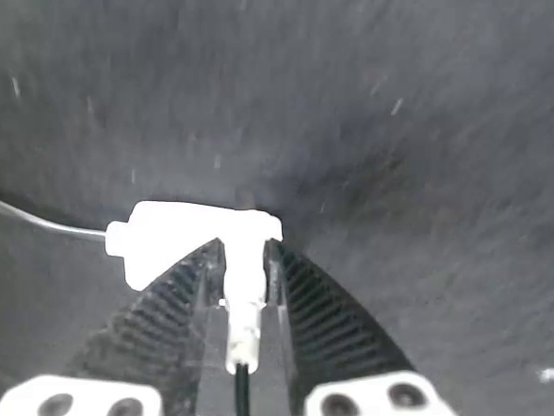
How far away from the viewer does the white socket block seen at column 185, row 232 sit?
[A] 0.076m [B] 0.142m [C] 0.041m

B

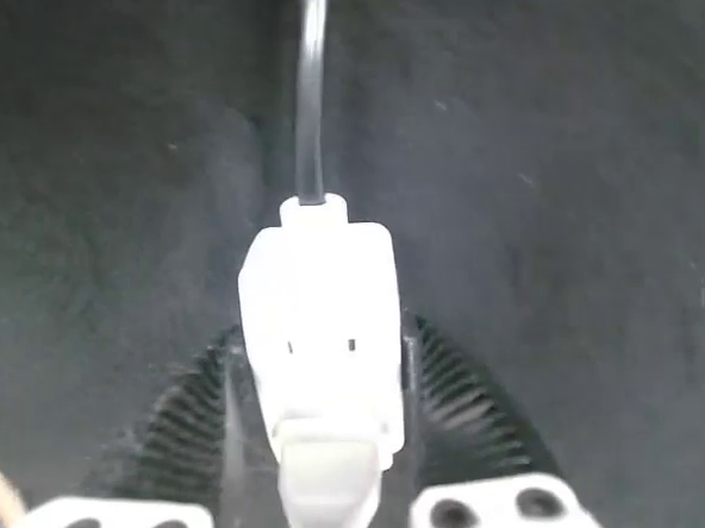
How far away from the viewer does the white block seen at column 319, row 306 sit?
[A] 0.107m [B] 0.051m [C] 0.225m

A

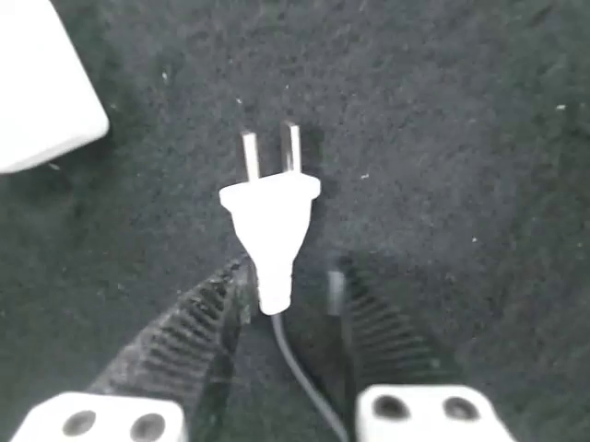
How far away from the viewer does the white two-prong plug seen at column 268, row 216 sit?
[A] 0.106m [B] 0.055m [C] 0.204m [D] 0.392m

A

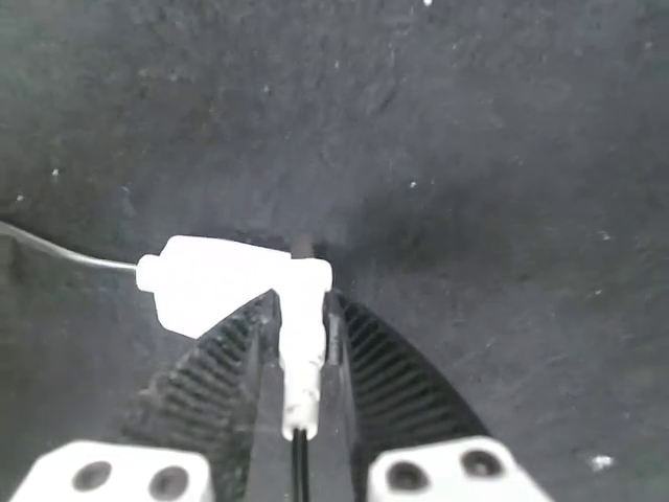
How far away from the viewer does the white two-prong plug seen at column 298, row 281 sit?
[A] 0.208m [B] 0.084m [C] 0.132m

C

